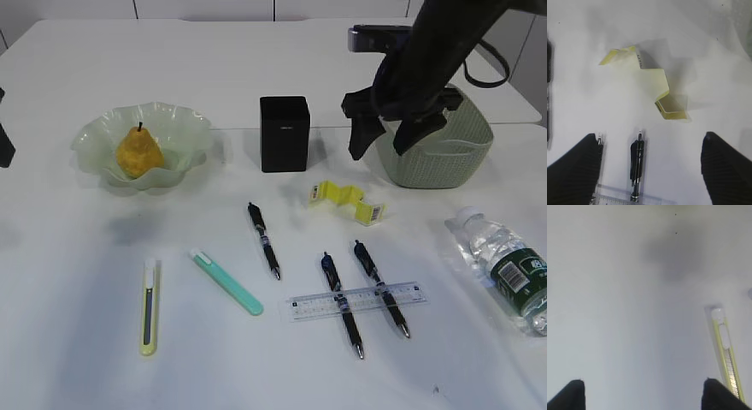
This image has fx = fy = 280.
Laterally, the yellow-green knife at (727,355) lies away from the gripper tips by 0.101 meters to the right.
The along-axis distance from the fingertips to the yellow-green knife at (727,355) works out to 0.196 meters.
